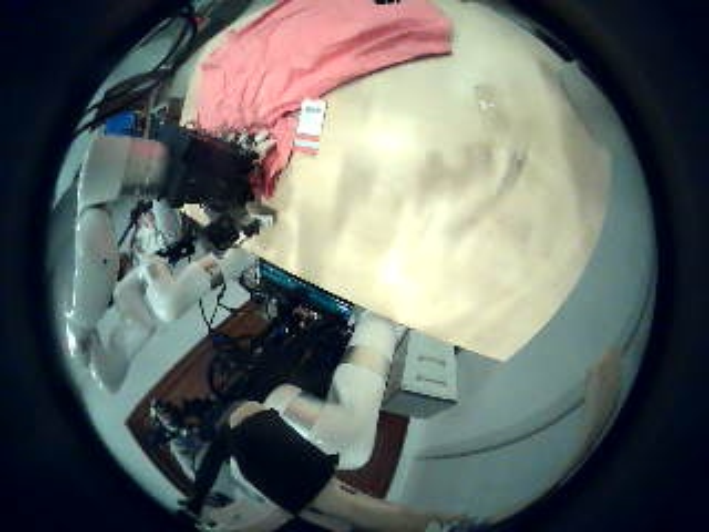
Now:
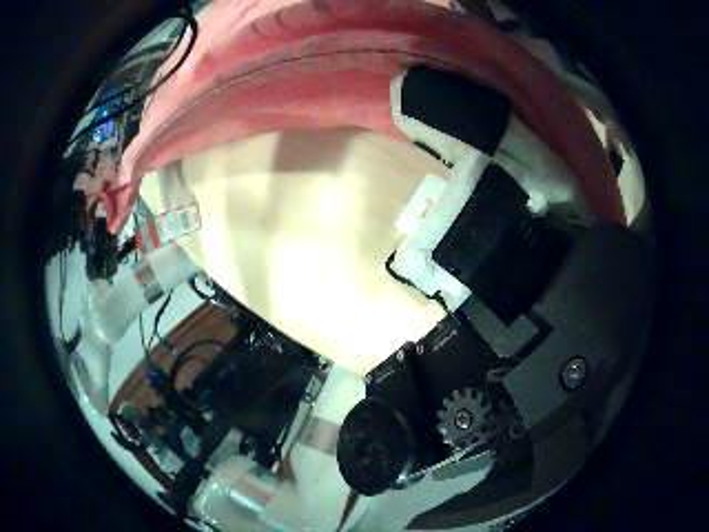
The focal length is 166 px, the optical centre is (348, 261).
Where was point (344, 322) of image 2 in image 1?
[368, 265]
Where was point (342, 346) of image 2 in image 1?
[367, 287]
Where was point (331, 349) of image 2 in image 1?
[360, 292]
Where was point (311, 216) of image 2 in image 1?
[349, 206]
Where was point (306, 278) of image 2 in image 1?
[346, 240]
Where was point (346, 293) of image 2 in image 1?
[368, 245]
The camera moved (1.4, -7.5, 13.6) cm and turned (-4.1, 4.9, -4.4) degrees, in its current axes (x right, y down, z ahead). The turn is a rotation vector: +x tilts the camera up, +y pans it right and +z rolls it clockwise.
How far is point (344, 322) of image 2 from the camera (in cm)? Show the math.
Match in image 1: (368, 265)
Lens distortion: small
With the camera's turn undone = (368, 265) rotated by (4.1, -4.9, 4.4) degrees = (354, 254)
Shift in y = 254 - 322 = -68 px
Pixels from centre = 254 - 261 = -7 px
Depth = (focal length × move down - pixels from centre × move ahead) / shift = (166 × (-7.5) - (-7) × 13.6) / (-68) = (-1245 - (-95.2)) / (-68) = -1149.8 / (-68) = 16.9 cm
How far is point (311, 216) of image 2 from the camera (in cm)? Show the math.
Match in image 1: (349, 206)
Lens distortion: small
With the camera's turn undone = (349, 206) rotated by (4.1, -4.9, 4.4) degrees = (339, 192)
Shift in x = 339 - 311 = 28 px
Pixels from centre = 339 - 348 = -9 px
Depth = (focal length × move right - pixels from centre × move ahead) / shift = (166 × 1.4 - (-9) × 13.6) / 28 = (232.4 - (-122.4)) / 28 = 354.8 / 28 = 12.7 cm
